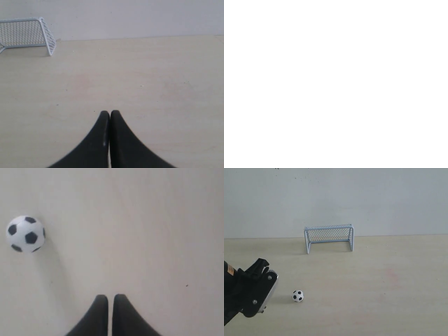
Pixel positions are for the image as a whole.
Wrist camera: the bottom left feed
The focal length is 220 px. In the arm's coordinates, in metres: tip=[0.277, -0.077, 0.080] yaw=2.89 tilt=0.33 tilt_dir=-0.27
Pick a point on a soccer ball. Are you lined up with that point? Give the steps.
Soccer ball: at (25, 234)
Going straight down, the gripper lands at: (146, 262)
Gap right in the picture: about -0.105 m
Gap up in the picture: about 0.026 m
Picture right, in the arm's axes = (cos(yaw), sin(yaw)) = (cos(2.89), sin(2.89)) = (-0.969, 0.249)
Picture up, in the arm's axes = (-sin(yaw), cos(yaw)) = (-0.249, -0.969)
Move = gap right * picture right + gap up * picture up = -0.105 * (-0.969, 0.249) + 0.026 * (-0.249, -0.969) = (0.095, -0.051) m
Target = tip + move = (0.277, -0.077) + (0.095, -0.051) = (0.372, -0.128) m
Distance to move = sqrt(0.095^2 + (-0.051)^2) = 0.108 m
Lined up (within 0.02 m)? 0.108 >= 0.02, so no
